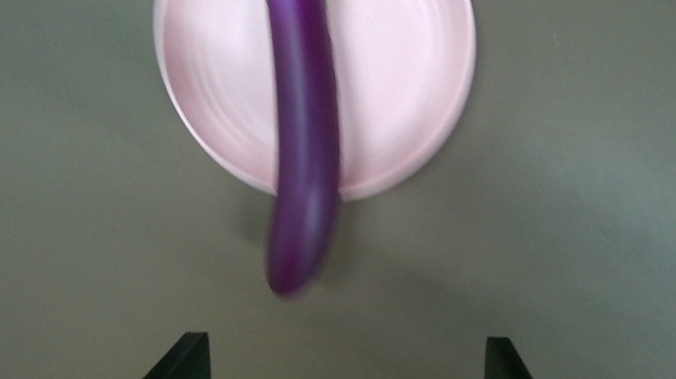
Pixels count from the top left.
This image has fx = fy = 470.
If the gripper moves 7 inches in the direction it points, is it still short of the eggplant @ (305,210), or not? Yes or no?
No
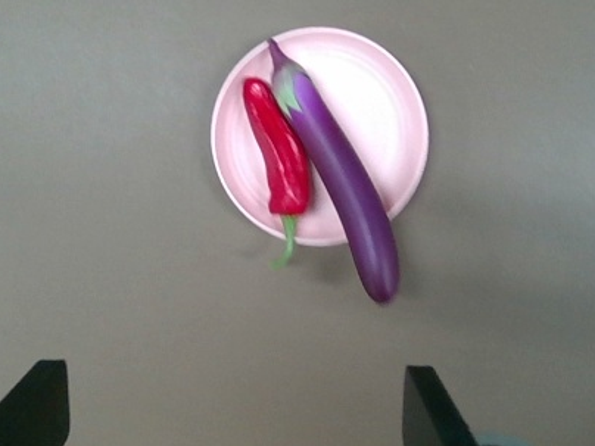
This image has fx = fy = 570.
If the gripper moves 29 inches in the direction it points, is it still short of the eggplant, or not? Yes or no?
No
